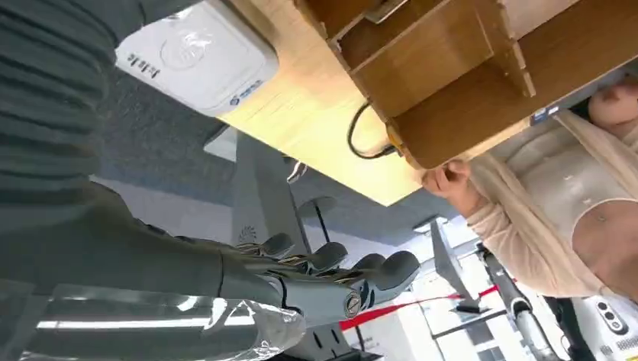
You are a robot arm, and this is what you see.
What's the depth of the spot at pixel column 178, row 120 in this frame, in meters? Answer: 1.349 m
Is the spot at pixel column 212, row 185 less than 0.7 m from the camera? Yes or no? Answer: no
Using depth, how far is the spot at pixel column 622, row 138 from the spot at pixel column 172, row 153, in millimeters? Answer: 1549 mm
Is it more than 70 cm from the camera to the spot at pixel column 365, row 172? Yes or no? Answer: no
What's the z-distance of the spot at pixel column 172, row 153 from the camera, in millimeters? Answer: 1501 mm
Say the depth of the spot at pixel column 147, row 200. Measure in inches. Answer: 68.4 in
